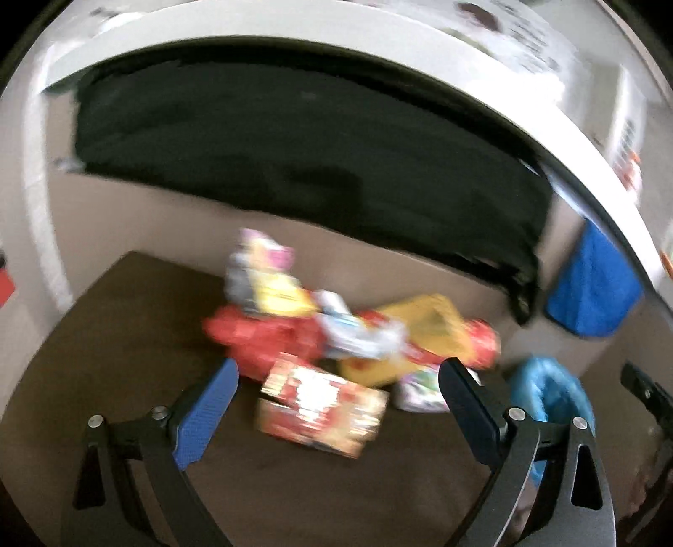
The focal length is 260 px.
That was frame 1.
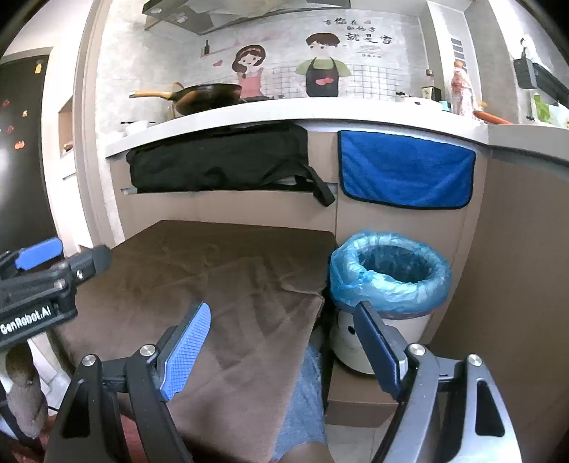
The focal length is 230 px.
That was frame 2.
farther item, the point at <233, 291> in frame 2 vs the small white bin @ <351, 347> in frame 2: the small white bin @ <351, 347> in frame 2
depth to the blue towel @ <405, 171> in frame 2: 463mm
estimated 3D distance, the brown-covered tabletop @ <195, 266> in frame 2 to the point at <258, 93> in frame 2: 990mm
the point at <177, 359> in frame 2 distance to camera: 69mm
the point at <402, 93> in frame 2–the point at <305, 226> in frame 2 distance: 494mm
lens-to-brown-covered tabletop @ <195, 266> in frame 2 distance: 434mm
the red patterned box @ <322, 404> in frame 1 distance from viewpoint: 190mm
